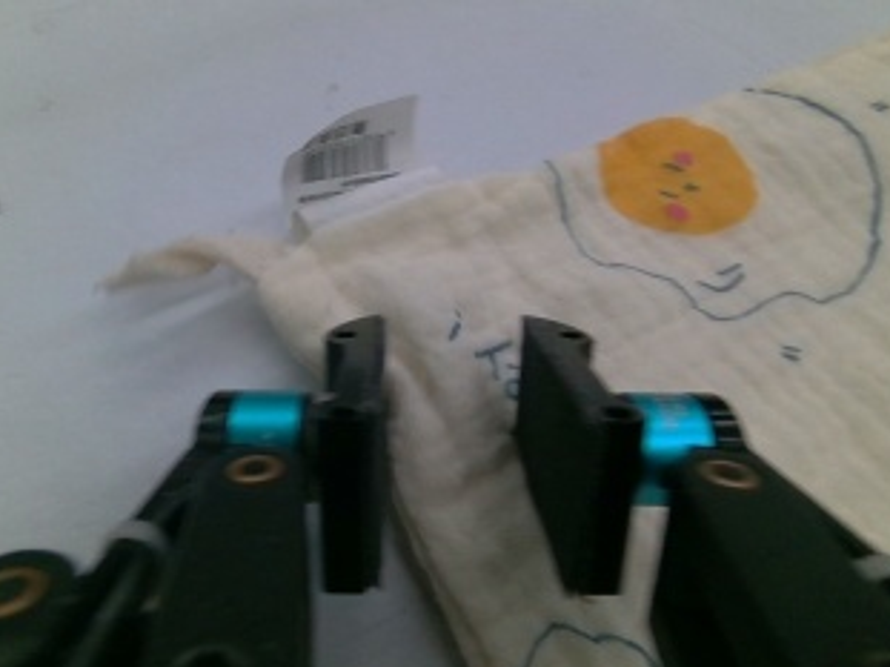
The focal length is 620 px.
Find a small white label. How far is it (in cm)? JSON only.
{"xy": [359, 150], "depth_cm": 12.0}
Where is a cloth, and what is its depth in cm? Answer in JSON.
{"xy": [759, 241], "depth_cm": 13.5}
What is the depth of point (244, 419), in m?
0.078
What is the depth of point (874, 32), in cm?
17.6
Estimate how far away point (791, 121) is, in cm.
15.5
